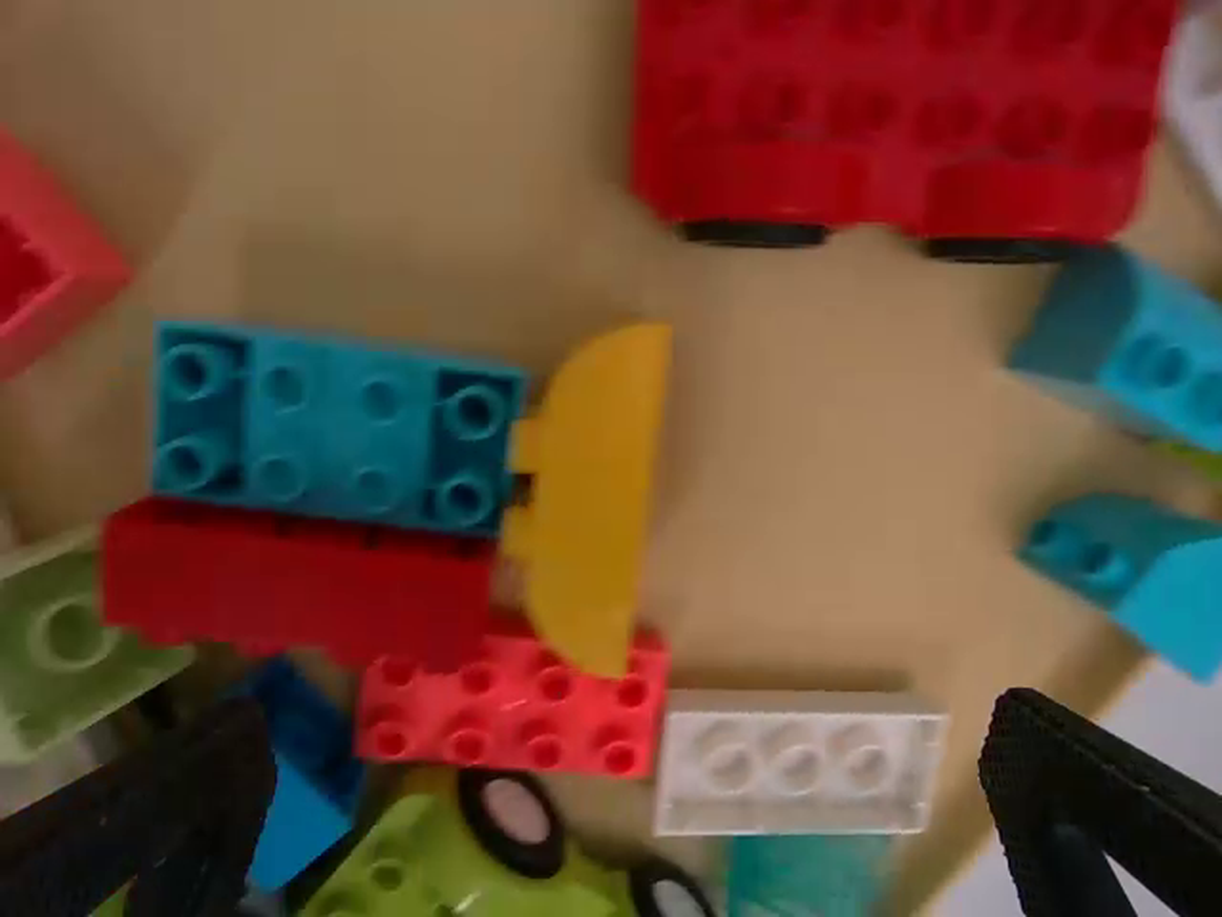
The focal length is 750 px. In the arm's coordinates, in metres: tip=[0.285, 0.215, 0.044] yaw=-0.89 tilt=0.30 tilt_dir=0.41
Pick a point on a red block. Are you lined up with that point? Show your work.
Red block: at (520, 711)
Spot straight below the gripper: (611, 615)
Offset right in the picture ≈ -0.019 m
Offset up in the picture ≈ -0.030 m
Picture right, in the arm's axes = (cos(yaw), sin(yaw)) = (cos(-0.89), sin(-0.89)) = (0.629, -0.777)
Picture up, in the arm's axes = (-sin(yaw), cos(yaw)) = (0.777, 0.629)
Move = offset right · picture right + offset up · picture up = -0.019 · (0.629, -0.777) + (-0.030) · (0.777, 0.629) = (-0.035, -0.004) m
Target = tip + move = (0.285, 0.215) + (-0.035, -0.004) = (0.250, 0.211) m
Length of the move = √((-0.035)² + (-0.004)²) = 0.035 m
Lined up (within 0.02 m)? 0.035 ≥ 0.02, so no
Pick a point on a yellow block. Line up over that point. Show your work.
Yellow block: at (587, 447)
Spot straight below the gripper: (611, 615)
Offset right in the picture ≈ -0.005 m
Offset up in the picture ≈ 0.031 m
Picture right, in the arm's axes = (cos(yaw), sin(yaw)) = (cos(-0.89), sin(-0.89)) = (0.629, -0.777)
Picture up, in the arm's axes = (-sin(yaw), cos(yaw)) = (0.777, 0.629)
Move = offset right · picture right + offset up · picture up = -0.005 · (0.629, -0.777) + 0.031 · (0.777, 0.629) = (0.021, 0.023) m
Target = tip + move = (0.285, 0.215) + (0.021, 0.023) = (0.306, 0.238) m
Length of the move = √(0.021² + 0.023²) = 0.031 m
Lined up before the move (within 0.02 m)? 0.031 ≥ 0.02, so no
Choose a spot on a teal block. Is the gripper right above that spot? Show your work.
Teal block: at (1131, 554)
Spot straight below the gripper: (611, 615)
Offset right in the picture ≈ 0.107 m
Offset up in the picture ≈ 0.006 m
Picture right, in the arm's axes = (cos(yaw), sin(yaw)) = (cos(-0.89), sin(-0.89)) = (0.629, -0.777)
Picture up, in the arm's axes = (-sin(yaw), cos(yaw)) = (0.777, 0.629)
Move = offset right · picture right + offset up · picture up = 0.107 · (0.629, -0.777) + 0.006 · (0.777, 0.629) = (0.072, -0.079) m
Target = tip + move = (0.285, 0.215) + (0.072, -0.079) = (0.357, 0.136) m
Length of the move = √(0.072² + (-0.079)²) = 0.107 m
Lined up (within 0.02 m)? 0.107 ≥ 0.02, so no
